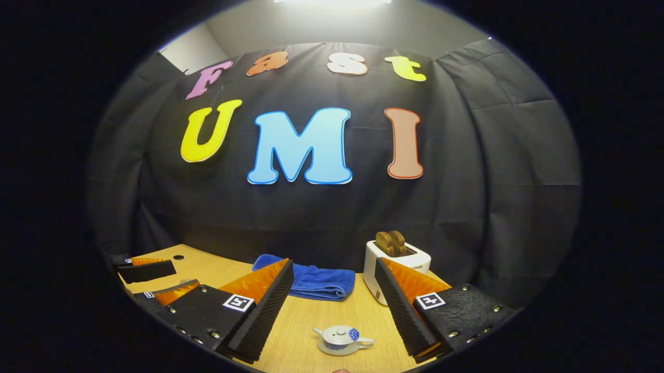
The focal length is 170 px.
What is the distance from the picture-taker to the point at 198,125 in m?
0.477

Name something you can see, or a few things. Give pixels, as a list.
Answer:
- worktop [312, 320]

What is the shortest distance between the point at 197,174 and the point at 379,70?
951mm

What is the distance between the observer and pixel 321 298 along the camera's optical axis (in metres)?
0.363

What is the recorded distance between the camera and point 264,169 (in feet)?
1.632

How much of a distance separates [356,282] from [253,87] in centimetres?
95.3

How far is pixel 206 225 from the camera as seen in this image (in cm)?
49.7

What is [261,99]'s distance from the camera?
1.716 ft

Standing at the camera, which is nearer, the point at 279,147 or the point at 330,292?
the point at 330,292

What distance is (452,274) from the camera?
457 millimetres

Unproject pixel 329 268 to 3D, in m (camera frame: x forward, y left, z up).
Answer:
(0.532, 0.011, -0.316)

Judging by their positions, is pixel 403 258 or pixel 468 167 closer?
pixel 403 258

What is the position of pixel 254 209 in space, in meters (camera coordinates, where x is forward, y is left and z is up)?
(0.499, 0.254, -0.070)

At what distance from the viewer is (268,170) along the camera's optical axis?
0.498 metres

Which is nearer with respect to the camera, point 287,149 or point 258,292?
point 258,292

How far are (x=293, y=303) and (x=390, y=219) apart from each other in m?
0.429

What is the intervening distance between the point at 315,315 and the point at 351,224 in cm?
33.5

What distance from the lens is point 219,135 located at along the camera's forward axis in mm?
478
